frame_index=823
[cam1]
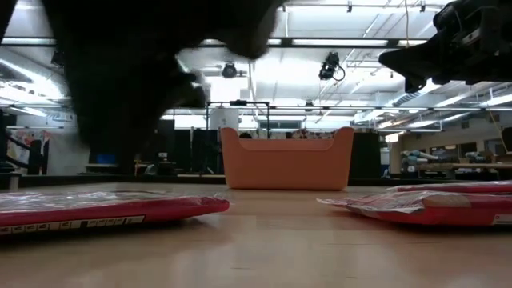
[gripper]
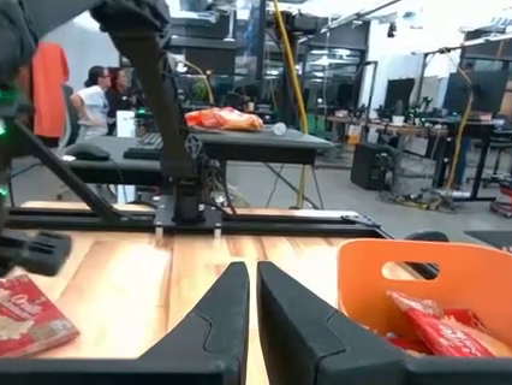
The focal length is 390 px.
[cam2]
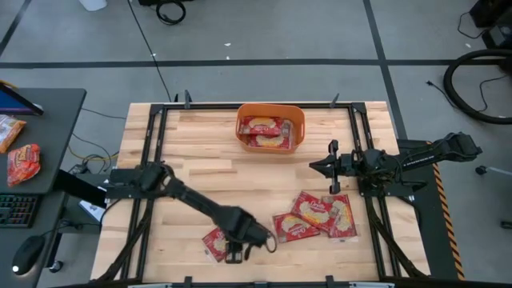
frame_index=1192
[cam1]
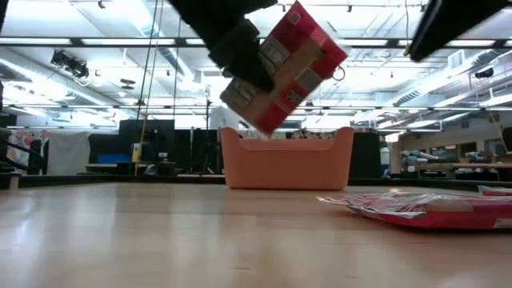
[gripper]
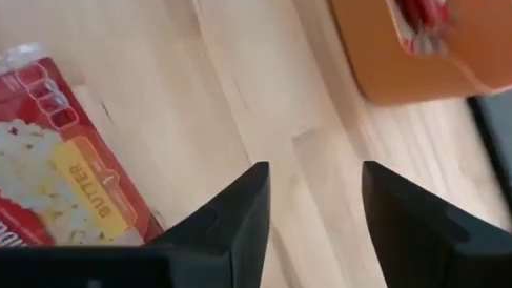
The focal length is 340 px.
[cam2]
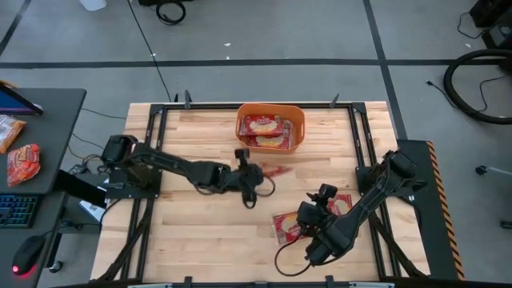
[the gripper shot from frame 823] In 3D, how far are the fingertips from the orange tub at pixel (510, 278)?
About 364 mm
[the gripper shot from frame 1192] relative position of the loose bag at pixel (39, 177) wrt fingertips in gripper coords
Left 148 mm; down 42 mm; forward 66 mm
